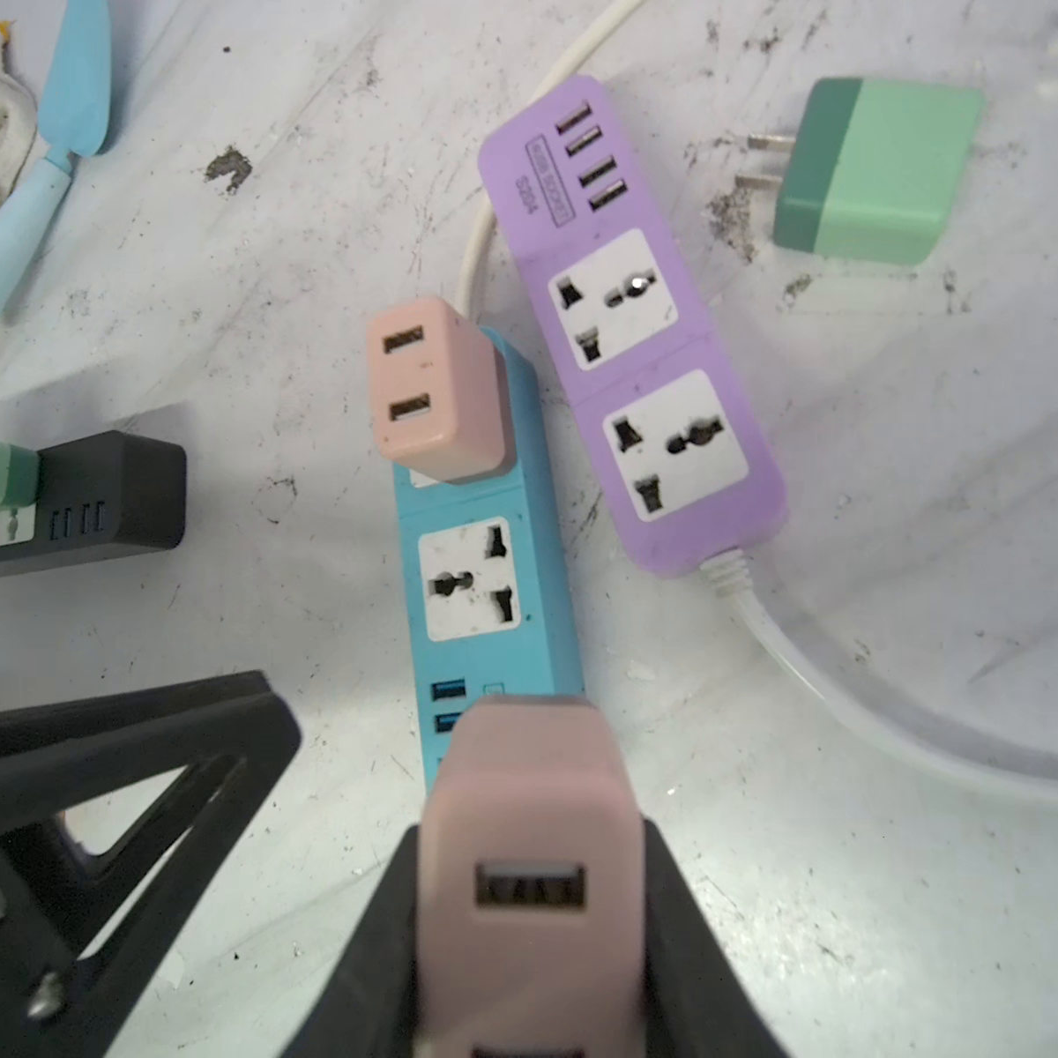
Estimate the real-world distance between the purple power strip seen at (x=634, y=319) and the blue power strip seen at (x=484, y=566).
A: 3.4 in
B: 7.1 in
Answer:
A
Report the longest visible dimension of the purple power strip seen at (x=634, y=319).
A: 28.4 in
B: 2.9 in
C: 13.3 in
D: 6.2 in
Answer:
D
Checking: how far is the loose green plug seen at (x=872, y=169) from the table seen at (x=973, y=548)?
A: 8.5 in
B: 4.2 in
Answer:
B
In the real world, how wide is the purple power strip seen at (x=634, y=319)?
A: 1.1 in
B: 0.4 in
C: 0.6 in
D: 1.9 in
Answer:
D
